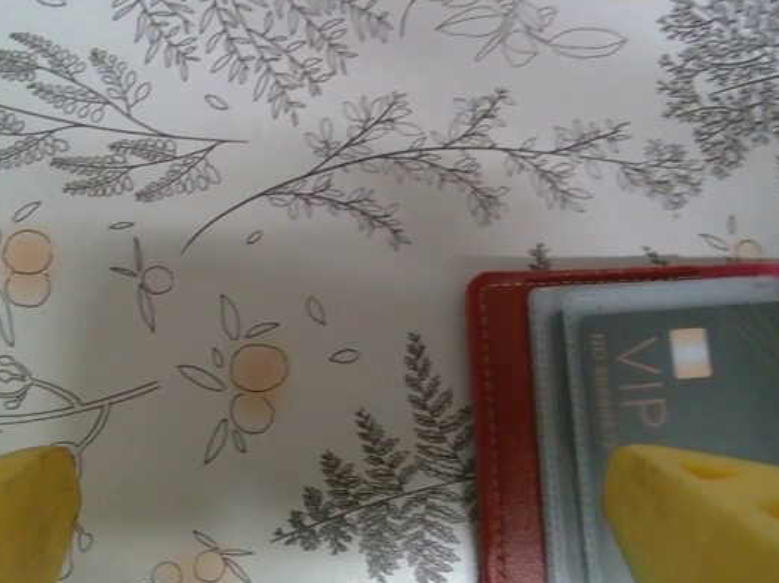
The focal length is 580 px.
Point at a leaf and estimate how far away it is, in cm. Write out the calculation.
Position in the image: (581, 42)
Opposite edges: (548, 43), (624, 43)
Size in pixels = 624 - 548 = 76 px
Actual size: about 2.1 cm
Distance = focal length * actual size / size in pixels = 580 * 2.1 / 76 = 16.0 cm
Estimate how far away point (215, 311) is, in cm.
13.1
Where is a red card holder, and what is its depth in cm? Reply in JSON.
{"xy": [499, 330], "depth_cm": 13.1}
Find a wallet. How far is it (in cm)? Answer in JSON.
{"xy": [519, 574], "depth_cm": 12.5}
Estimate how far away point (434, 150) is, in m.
0.141
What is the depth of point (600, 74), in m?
0.149
